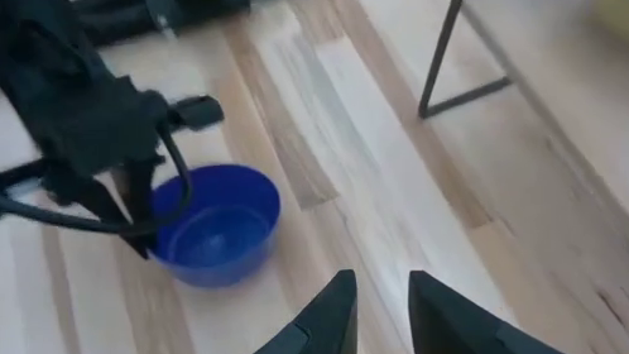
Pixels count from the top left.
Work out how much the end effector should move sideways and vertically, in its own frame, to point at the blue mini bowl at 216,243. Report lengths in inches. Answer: 4.9 to the left, 3.9 down
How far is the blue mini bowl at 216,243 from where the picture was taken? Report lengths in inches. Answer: 14.6
